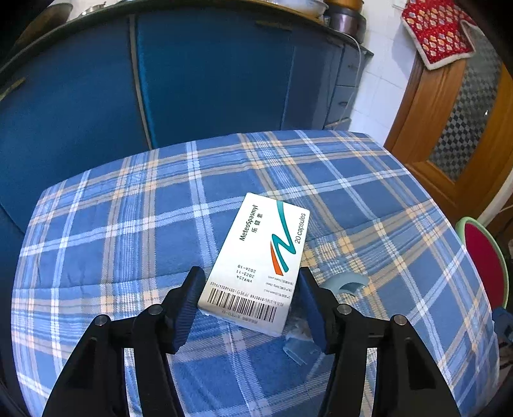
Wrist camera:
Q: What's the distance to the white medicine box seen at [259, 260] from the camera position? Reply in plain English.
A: Relative to the camera, the white medicine box seen at [259, 260] sits at a depth of 114 mm.
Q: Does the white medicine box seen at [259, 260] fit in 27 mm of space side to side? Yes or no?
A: no
